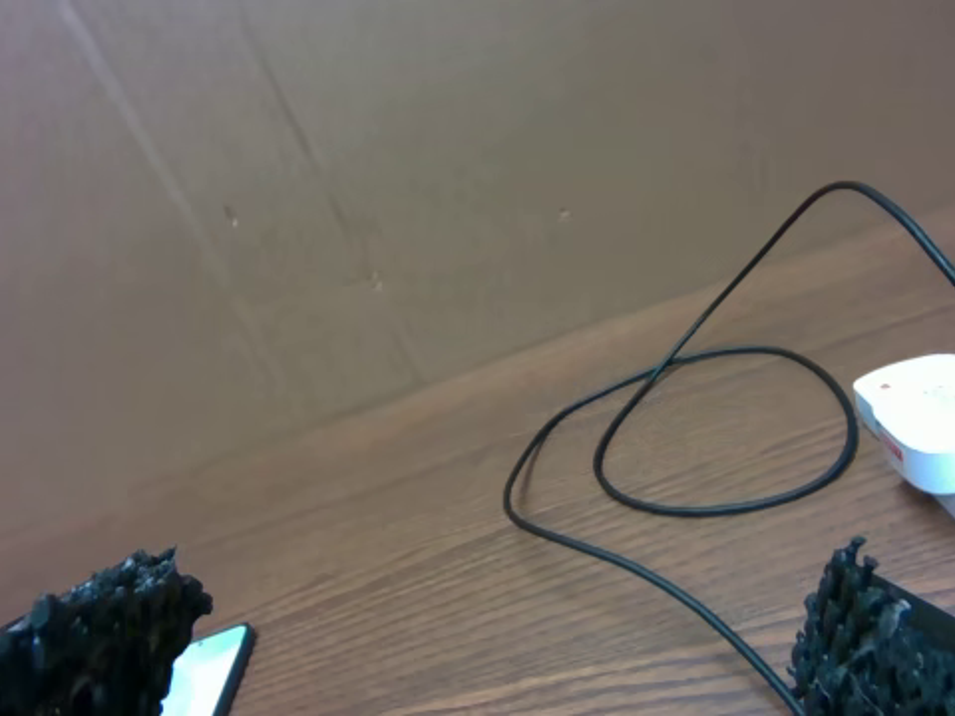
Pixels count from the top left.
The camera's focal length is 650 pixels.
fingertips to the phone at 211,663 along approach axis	21.1 cm.
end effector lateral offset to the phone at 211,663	Left: 18.4 cm.
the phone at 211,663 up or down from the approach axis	Down.
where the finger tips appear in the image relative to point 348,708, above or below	Above.
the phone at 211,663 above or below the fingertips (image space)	Below.
